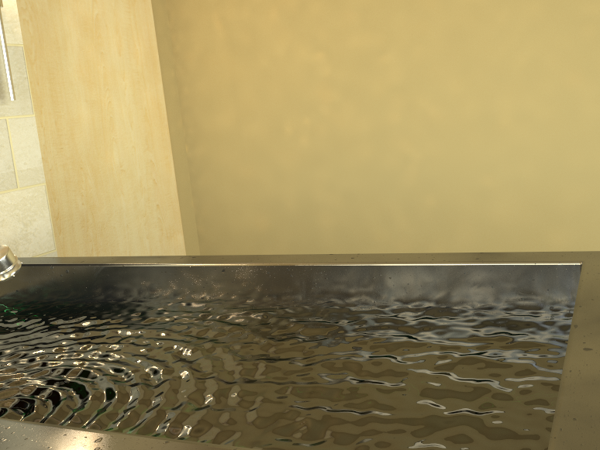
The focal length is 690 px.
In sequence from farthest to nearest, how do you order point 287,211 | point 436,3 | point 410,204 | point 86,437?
point 287,211, point 410,204, point 436,3, point 86,437

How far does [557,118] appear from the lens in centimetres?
366

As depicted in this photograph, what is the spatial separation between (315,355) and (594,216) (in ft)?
9.05

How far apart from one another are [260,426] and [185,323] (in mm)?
658

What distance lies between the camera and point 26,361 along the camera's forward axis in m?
1.63

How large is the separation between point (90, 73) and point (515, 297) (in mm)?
3025

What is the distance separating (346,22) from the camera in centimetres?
404

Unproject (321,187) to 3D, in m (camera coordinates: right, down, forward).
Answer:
(0.14, -0.24, 4.34)

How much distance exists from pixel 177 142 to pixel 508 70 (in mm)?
2189

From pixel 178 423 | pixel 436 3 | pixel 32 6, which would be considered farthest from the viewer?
pixel 436 3

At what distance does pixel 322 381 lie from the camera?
1.30 m

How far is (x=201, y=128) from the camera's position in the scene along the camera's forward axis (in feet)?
15.2

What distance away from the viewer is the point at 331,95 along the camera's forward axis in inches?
165

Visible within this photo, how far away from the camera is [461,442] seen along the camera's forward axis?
1029mm

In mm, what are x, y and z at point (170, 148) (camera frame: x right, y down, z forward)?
(-850, -507, 4534)

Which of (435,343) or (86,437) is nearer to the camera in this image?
(86,437)

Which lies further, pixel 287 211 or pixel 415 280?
pixel 287 211

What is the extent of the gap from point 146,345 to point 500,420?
88cm

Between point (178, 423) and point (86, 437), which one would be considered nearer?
point (86, 437)

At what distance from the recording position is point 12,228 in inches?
117

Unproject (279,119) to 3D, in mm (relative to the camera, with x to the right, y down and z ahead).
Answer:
(-131, -673, 4364)

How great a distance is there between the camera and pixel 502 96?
12.3 ft

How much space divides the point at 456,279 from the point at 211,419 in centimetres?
69
